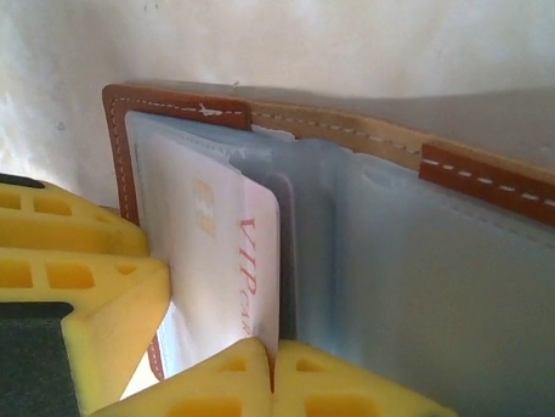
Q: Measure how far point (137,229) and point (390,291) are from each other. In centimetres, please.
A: 8.0 cm
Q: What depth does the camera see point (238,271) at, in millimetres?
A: 96 mm
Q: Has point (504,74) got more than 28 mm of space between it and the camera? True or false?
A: true
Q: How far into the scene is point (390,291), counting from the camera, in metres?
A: 0.085 m
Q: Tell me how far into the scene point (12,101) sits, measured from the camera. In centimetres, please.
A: 19.1 cm
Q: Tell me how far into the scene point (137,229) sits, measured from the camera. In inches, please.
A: 5.4 in
